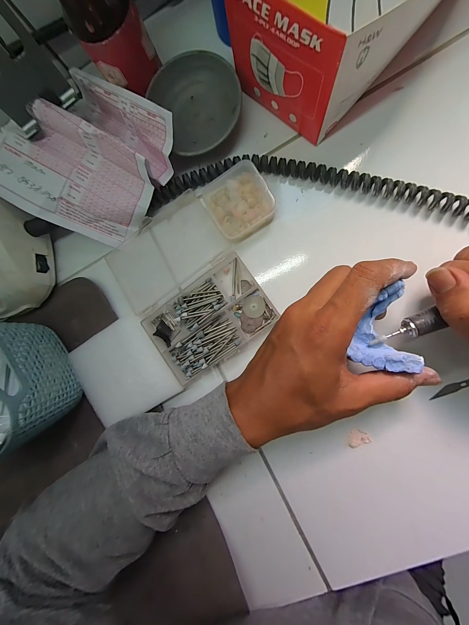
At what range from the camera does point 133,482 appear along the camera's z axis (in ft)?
0.598

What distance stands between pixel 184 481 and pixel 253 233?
219 mm

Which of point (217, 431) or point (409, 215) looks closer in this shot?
point (217, 431)

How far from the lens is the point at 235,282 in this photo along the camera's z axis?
0.764 ft

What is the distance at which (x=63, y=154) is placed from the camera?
8.62 inches

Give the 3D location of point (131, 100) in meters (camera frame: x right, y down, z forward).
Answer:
(-0.090, -0.185, 0.205)

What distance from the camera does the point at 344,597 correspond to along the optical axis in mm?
228

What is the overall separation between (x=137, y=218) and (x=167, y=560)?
1.137 feet

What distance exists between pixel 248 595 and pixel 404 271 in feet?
1.115

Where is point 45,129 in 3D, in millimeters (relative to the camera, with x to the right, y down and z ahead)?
(-175, -170, 218)

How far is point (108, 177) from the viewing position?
0.222 m

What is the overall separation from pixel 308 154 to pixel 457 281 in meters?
0.162

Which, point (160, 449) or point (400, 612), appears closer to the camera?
point (160, 449)

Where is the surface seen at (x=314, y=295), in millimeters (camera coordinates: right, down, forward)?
(60, -12, 176)

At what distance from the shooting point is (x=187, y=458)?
179 mm

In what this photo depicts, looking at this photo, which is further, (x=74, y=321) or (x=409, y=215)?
(x=74, y=321)

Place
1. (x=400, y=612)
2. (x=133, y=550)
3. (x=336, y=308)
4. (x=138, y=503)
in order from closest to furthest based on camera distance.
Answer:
1. (x=336, y=308)
2. (x=138, y=503)
3. (x=133, y=550)
4. (x=400, y=612)

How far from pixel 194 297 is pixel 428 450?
10.11 inches

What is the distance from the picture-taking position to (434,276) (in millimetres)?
166

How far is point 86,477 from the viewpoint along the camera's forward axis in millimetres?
200

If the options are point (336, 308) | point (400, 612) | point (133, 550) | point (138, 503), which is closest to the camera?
point (336, 308)

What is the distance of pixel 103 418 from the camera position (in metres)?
0.240

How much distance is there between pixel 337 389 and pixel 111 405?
21.5cm
